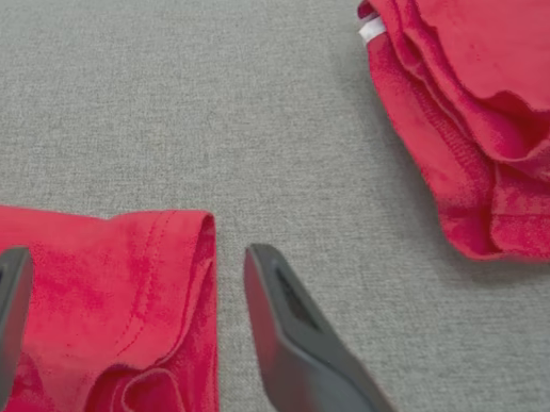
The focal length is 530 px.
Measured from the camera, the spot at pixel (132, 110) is 24.1 centimetres away.
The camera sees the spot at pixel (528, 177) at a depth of 17.9 centimetres.
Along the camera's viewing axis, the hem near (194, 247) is 16.7 centimetres out.
